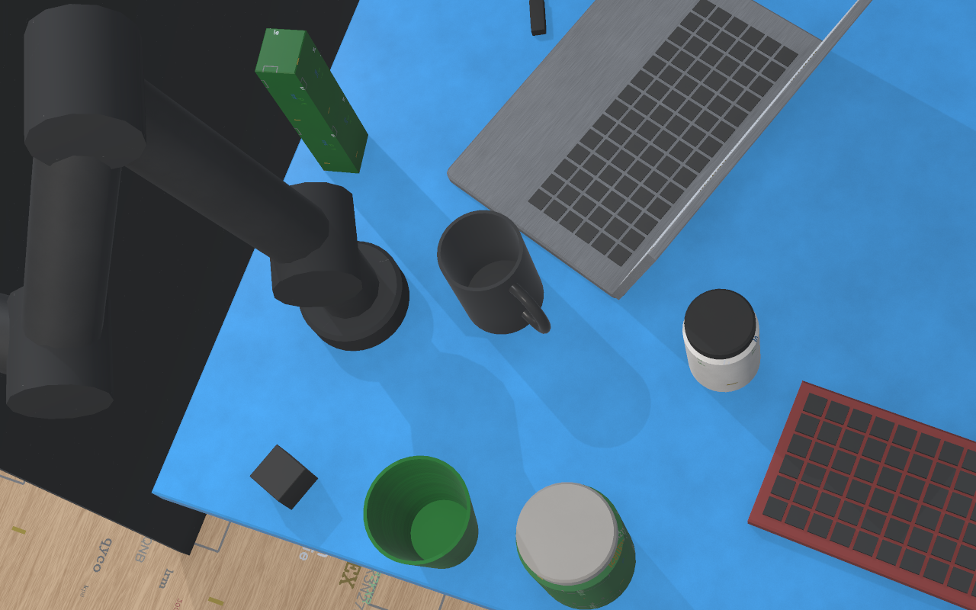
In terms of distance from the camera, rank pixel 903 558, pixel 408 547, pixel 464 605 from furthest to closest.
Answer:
pixel 464 605, pixel 408 547, pixel 903 558

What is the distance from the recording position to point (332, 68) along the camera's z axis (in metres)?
1.383

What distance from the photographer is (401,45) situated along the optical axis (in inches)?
54.18

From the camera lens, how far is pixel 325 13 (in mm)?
2052

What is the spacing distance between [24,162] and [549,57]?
0.587 m

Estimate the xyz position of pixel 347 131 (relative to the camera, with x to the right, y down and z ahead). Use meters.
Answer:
(-0.132, -0.163, 1.289)

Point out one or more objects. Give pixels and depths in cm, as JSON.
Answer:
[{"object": "box", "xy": [312, 99], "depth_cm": 119.9}, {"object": "cup", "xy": [421, 514], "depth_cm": 119.6}]

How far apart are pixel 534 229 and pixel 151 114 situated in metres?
0.441

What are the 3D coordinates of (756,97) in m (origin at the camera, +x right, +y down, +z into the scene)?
(0.248, -0.192, 1.264)

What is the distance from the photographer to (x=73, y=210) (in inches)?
36.23

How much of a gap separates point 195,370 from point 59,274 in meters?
1.016

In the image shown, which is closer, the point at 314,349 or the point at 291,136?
the point at 314,349

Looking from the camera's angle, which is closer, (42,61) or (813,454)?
(42,61)

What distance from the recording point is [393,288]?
1244mm

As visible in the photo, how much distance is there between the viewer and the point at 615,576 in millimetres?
1073

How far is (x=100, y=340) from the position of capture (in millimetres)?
1013

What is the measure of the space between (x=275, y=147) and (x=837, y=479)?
1.133 meters

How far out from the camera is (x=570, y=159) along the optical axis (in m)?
1.280
